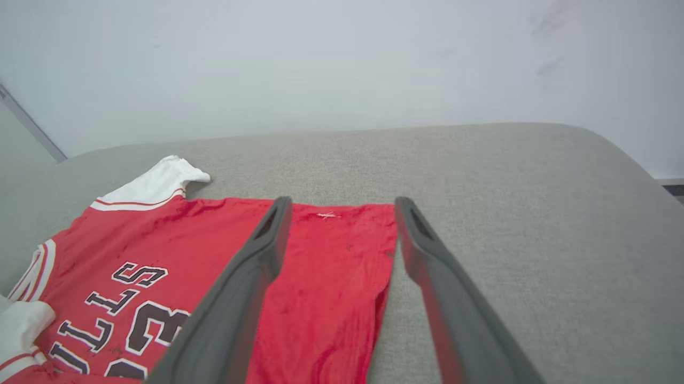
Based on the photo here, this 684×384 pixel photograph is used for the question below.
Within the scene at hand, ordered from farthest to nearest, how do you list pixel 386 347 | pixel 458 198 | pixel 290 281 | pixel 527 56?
pixel 527 56 → pixel 458 198 → pixel 290 281 → pixel 386 347

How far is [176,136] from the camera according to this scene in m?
0.76

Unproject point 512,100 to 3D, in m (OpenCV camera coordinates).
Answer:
(0.375, -0.194, 0.560)

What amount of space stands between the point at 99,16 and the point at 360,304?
83.9 centimetres

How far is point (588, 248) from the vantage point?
22.5 cm

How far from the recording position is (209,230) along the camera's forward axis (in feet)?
0.97

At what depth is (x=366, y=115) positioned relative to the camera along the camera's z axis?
634mm

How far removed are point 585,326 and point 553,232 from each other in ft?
0.29

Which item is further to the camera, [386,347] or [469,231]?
[469,231]

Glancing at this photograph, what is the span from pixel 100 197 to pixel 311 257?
1.273 ft

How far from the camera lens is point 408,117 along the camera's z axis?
62.2 centimetres

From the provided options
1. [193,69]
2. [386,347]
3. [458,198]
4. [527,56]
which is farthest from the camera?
[193,69]

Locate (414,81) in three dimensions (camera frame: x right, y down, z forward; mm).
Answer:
(162, -236, 568)

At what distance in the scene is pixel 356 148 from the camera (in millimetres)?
407

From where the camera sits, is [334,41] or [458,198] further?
[334,41]

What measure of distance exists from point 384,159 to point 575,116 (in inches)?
20.11

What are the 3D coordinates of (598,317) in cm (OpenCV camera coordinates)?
(19.3, 9.7, 18.4)

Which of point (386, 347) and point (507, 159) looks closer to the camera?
point (386, 347)

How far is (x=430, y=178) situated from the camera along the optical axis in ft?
1.05

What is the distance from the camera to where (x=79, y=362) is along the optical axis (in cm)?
21.2

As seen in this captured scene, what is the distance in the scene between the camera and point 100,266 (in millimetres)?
281

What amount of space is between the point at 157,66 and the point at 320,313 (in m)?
0.73

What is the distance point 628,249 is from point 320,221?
0.29 meters
